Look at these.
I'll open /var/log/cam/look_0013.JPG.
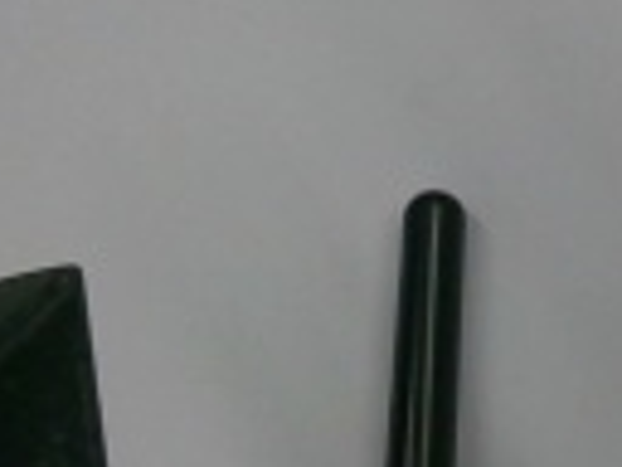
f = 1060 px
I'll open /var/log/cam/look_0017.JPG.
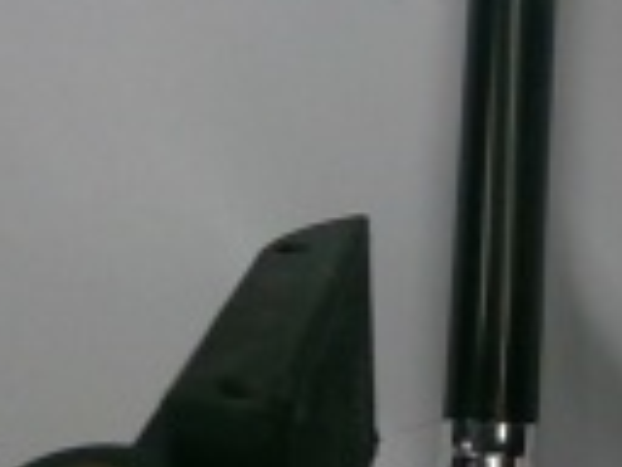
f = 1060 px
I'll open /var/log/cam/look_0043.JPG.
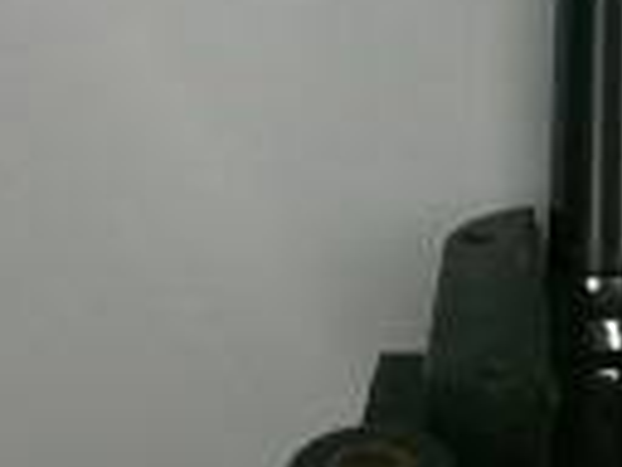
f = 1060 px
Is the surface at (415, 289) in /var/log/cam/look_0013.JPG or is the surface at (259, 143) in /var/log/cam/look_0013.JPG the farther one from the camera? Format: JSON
{"value": "surface at (259, 143) in /var/log/cam/look_0013.JPG"}
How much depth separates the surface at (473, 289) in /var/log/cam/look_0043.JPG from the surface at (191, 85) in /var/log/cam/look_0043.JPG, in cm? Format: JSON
{"value_cm": 3.5}
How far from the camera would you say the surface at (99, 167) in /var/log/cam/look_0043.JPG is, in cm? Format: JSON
{"value_cm": 11.7}
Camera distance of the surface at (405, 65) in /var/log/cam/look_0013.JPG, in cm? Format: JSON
{"value_cm": 22.1}
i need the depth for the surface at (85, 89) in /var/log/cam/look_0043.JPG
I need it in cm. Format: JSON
{"value_cm": 11.7}
